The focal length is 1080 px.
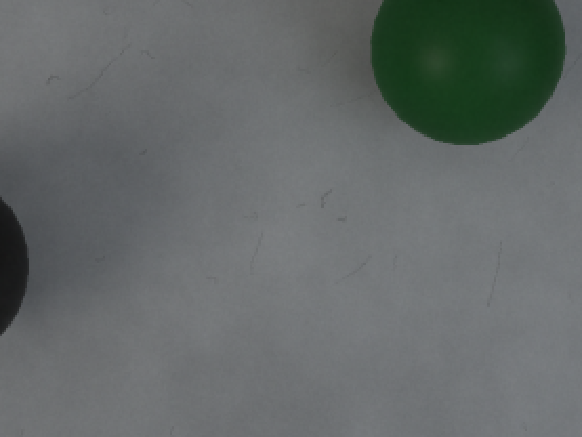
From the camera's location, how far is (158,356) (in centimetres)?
33.3

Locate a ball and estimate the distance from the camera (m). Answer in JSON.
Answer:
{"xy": [467, 47], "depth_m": 0.289}

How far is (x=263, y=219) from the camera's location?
1.108ft

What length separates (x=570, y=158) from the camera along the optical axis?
349 millimetres

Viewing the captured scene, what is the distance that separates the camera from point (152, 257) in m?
0.334

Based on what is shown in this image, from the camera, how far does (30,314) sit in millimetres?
329

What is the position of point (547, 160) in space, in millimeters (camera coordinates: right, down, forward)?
(83, -19, 348)

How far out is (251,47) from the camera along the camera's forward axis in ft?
1.112

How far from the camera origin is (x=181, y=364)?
33.4 centimetres

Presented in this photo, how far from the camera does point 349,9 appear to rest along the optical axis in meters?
0.343
